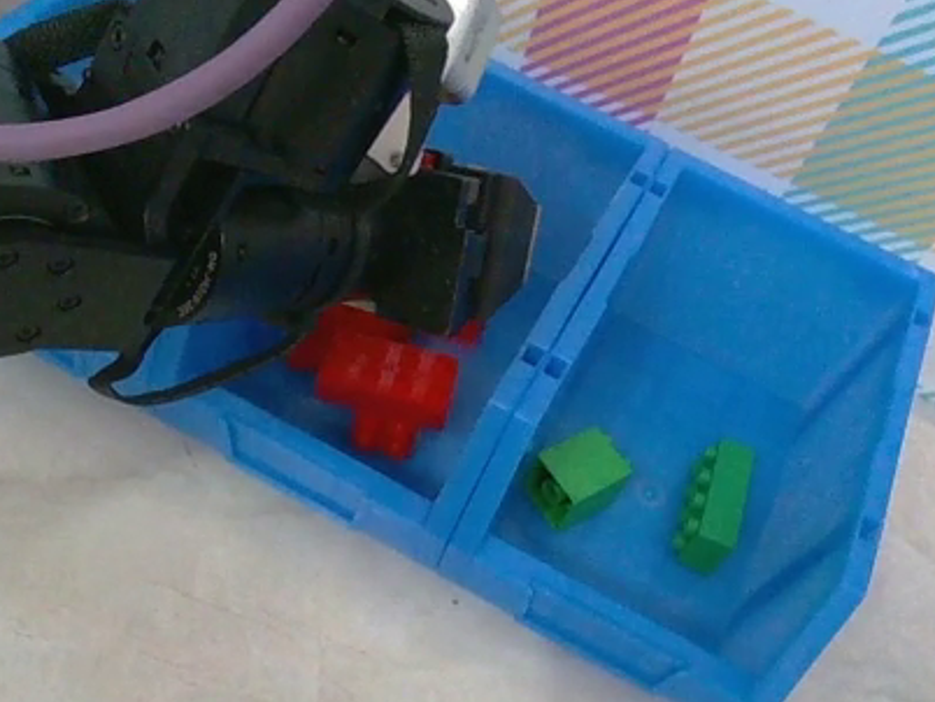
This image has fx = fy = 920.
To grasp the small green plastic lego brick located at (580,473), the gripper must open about 4.8 cm.
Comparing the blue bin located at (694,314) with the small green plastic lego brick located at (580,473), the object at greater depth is the blue bin.
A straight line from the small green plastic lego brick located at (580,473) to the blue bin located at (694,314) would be 14.1 cm long.
